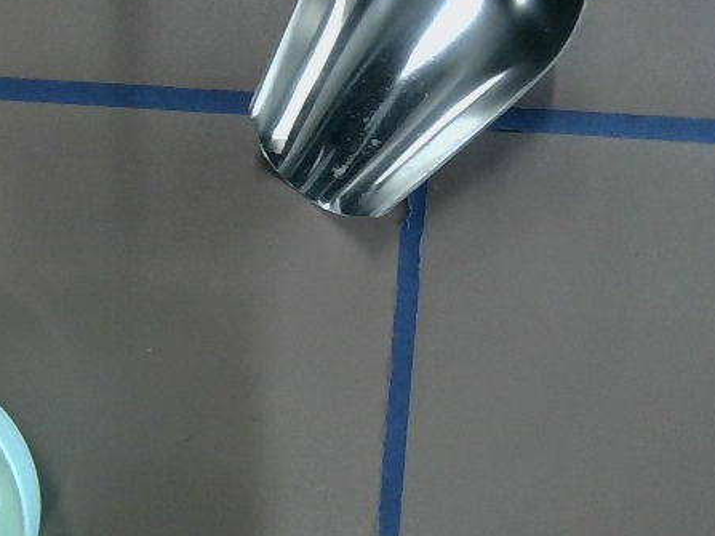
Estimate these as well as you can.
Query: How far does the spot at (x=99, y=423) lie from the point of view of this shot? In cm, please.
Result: 32.8cm
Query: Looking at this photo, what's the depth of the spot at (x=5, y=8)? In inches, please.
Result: 12.5in
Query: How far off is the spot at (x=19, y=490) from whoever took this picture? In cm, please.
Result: 28.0cm
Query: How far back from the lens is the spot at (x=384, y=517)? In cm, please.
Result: 33.0cm
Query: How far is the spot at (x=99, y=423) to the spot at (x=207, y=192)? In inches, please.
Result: 4.6in
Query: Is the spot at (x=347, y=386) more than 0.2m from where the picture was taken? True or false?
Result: true
